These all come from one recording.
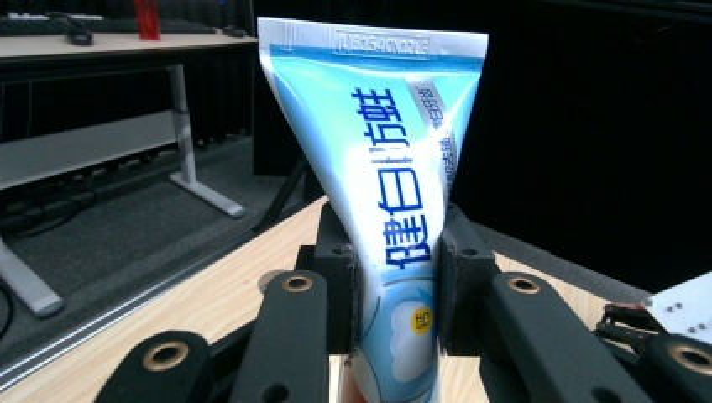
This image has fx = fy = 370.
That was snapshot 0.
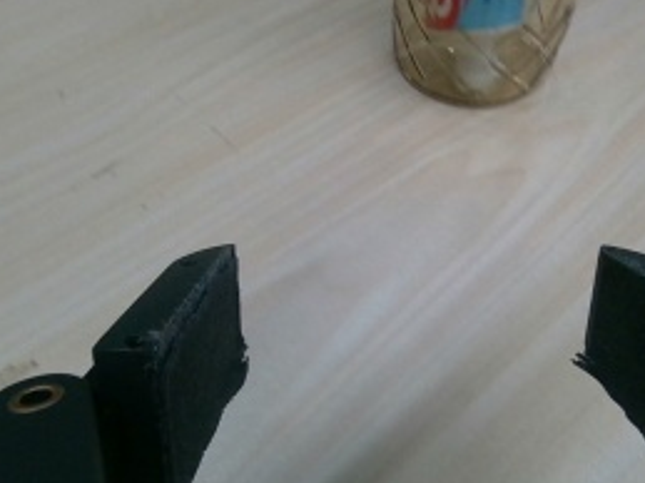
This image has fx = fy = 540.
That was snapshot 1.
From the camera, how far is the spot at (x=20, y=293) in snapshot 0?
112.6 centimeters.

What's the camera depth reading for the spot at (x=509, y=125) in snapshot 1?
22.0 centimeters.

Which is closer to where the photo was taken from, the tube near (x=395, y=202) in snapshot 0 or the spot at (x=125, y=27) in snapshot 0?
The tube near (x=395, y=202) in snapshot 0.

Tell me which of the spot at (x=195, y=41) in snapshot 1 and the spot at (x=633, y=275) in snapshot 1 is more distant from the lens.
The spot at (x=195, y=41) in snapshot 1.

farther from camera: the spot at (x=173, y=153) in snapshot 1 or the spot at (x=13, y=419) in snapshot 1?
The spot at (x=173, y=153) in snapshot 1.

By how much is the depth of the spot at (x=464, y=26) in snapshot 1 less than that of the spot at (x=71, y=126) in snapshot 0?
118.2 centimeters.

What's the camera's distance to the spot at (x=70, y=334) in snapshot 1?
18.4 centimeters.

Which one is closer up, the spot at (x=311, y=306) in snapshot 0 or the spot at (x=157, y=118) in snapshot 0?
The spot at (x=311, y=306) in snapshot 0.

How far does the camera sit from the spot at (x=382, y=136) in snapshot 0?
8.6 centimeters.

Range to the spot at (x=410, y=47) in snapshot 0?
9.3 centimeters.

